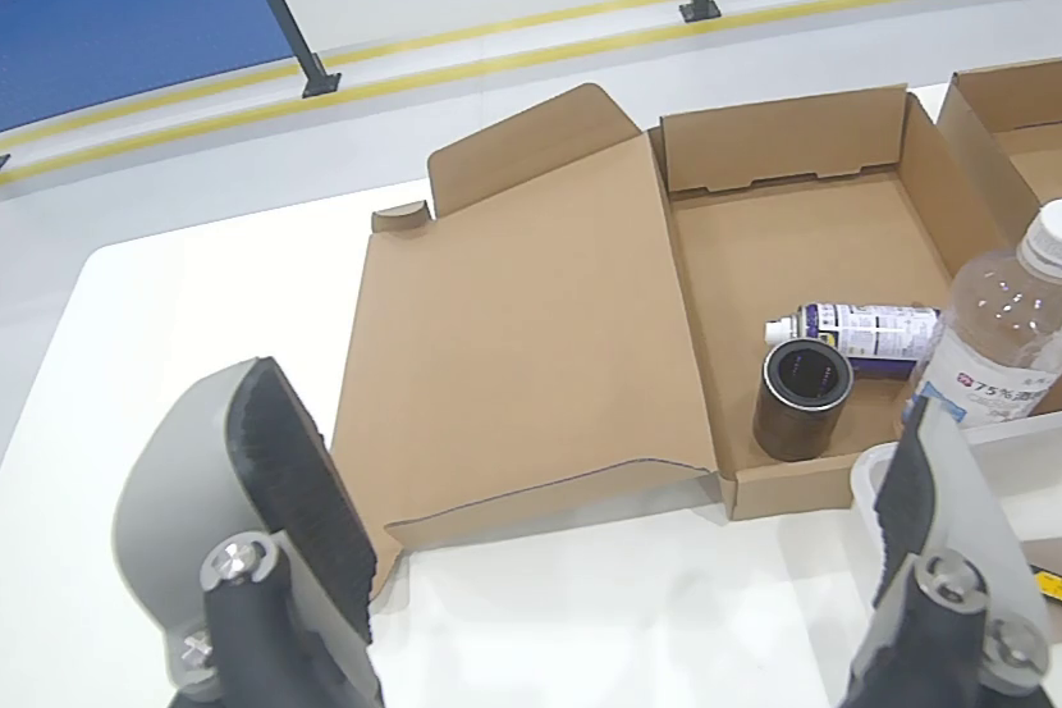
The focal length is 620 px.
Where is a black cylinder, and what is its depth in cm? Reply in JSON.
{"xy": [804, 380], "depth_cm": 37.5}
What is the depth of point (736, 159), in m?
0.519
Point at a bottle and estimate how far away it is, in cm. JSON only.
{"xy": [1020, 314], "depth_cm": 27.7}
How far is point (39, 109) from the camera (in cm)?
229.6
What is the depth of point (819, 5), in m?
2.166
